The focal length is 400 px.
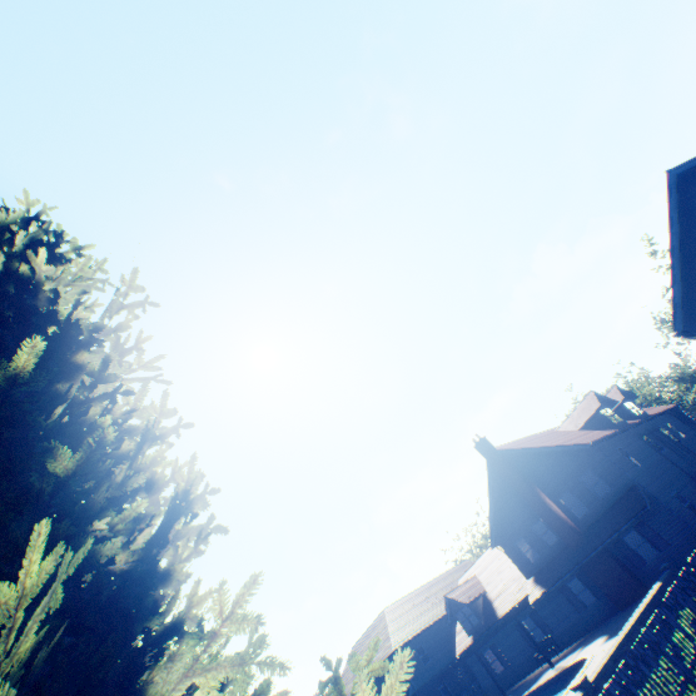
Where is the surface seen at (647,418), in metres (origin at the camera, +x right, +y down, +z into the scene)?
(22.67, 5.46, 29.69)

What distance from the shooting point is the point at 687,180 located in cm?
1733

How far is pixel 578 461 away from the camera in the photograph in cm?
2387

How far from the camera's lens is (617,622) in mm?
19758

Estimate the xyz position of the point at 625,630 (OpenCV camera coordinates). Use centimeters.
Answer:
(939, 959, 1296)

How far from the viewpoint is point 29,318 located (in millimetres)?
4138

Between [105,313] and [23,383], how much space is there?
3.22m

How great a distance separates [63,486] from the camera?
2.58 meters

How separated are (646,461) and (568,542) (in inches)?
280

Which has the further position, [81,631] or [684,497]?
[684,497]

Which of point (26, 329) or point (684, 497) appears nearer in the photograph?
point (26, 329)

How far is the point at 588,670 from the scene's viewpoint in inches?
630

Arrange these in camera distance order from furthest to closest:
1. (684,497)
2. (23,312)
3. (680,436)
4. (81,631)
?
(680,436), (684,497), (23,312), (81,631)

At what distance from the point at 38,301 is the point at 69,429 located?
6.21 feet

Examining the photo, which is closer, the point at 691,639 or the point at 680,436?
the point at 691,639

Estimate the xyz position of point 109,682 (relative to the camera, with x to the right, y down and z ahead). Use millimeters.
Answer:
(-1230, 1738, 2007)

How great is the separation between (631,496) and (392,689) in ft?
83.7

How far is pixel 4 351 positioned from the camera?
4.20 m

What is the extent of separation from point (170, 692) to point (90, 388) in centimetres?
263

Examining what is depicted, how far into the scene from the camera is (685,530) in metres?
19.9

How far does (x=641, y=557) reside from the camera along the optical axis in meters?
21.3

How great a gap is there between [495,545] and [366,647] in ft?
88.5

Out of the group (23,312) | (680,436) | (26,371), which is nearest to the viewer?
(26,371)
